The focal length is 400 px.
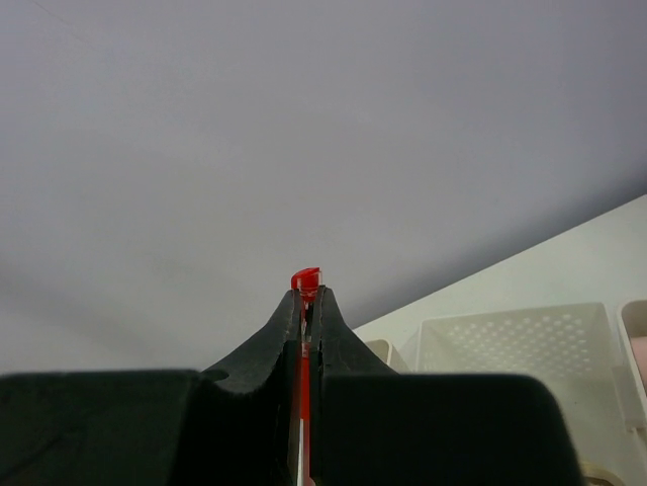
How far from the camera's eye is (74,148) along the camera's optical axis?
35.5cm

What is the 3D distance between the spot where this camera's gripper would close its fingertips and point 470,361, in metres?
0.245

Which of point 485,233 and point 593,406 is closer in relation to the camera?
point 593,406

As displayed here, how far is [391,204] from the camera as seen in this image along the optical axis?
0.419 m

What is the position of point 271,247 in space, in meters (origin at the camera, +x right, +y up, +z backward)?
(-0.059, -0.001, -0.435)

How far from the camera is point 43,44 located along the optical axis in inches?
12.18

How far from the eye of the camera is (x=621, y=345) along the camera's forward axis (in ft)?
0.646

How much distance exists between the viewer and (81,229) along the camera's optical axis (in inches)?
15.76

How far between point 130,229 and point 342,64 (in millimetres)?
262

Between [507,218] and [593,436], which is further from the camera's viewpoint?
[507,218]

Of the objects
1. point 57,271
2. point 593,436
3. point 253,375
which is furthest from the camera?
point 57,271

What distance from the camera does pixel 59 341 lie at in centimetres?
48.0

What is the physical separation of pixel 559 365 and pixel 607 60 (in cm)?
27.4

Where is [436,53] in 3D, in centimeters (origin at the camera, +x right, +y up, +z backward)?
(9.5, 16.5, -34.0)

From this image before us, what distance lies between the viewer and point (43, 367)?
1.642 feet

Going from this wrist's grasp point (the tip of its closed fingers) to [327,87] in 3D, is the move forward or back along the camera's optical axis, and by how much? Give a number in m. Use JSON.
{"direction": "forward", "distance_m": 0.198}

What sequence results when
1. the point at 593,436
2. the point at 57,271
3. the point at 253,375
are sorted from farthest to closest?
the point at 57,271 > the point at 593,436 > the point at 253,375

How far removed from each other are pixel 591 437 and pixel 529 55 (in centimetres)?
31.1

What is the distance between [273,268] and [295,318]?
0.344 m

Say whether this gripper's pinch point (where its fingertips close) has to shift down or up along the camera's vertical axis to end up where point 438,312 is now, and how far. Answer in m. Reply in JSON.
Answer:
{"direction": "down", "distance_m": 0.053}

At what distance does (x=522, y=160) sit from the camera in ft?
1.327

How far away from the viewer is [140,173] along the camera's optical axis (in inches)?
14.76

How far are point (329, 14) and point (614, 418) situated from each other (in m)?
0.367

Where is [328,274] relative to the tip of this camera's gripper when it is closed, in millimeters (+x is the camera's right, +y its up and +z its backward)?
(8, -14, -314)

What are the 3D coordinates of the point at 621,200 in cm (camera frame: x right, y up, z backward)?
(32.9, 5.0, -43.9)

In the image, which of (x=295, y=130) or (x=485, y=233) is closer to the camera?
(x=295, y=130)

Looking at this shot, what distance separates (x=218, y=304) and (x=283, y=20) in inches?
12.08
